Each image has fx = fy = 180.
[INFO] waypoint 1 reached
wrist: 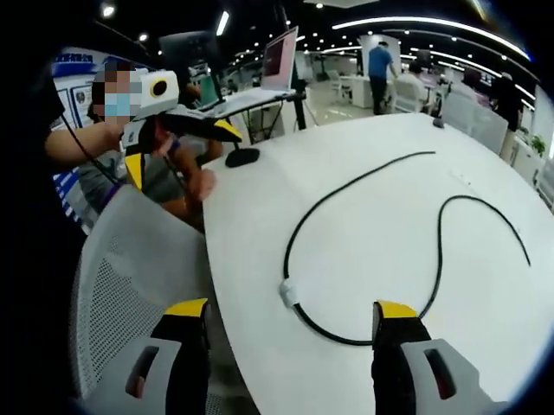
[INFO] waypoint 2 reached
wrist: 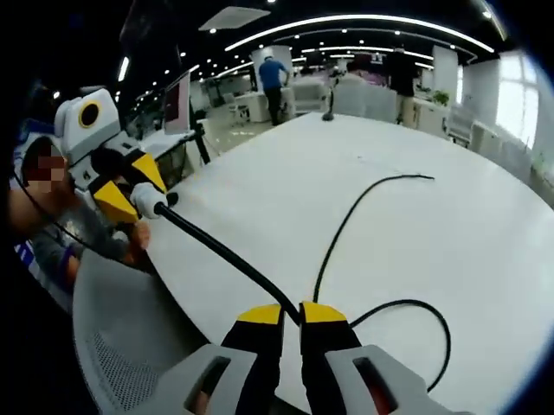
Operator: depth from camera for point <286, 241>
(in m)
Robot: 0.329 meters.
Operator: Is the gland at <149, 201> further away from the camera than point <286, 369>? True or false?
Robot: False.
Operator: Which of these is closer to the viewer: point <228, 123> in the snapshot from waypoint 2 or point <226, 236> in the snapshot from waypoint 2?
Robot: Point <226, 236> in the snapshot from waypoint 2.
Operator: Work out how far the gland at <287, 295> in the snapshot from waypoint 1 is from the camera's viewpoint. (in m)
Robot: 0.197 meters.
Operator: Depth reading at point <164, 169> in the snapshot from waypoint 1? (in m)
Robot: 0.551 meters.
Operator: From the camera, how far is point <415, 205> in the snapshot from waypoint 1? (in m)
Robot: 0.277 meters.
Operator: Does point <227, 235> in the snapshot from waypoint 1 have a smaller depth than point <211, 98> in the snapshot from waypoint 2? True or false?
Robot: True.
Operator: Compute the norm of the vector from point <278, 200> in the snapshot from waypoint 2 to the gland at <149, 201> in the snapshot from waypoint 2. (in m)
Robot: 0.338 meters.
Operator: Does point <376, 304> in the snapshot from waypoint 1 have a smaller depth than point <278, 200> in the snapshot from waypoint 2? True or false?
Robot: True.
